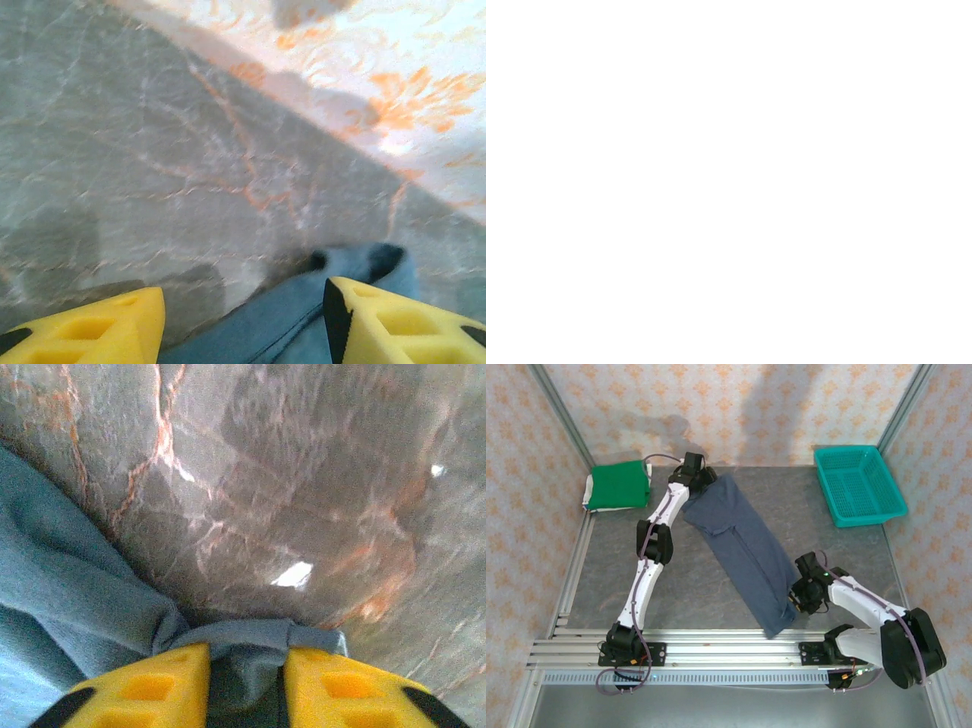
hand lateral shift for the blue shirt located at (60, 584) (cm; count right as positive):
-4.8
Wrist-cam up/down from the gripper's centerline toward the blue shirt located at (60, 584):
up
